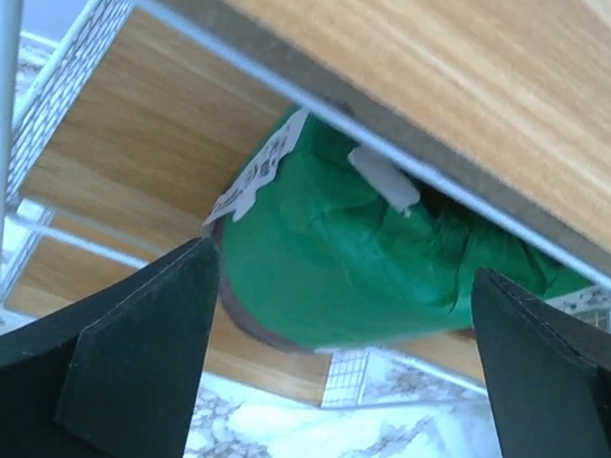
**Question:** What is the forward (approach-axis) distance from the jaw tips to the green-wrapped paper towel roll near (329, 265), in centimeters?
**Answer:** Roughly 1.2 cm.

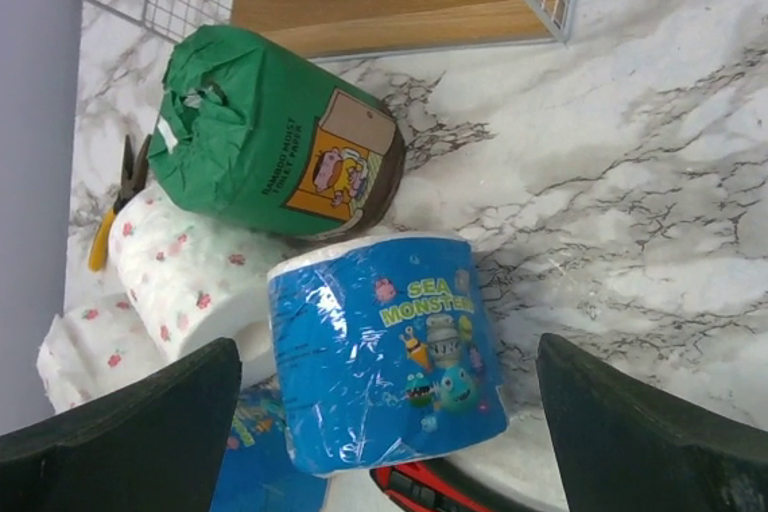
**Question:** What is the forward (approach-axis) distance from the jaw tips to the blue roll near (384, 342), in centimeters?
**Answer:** Roughly 4.7 cm.

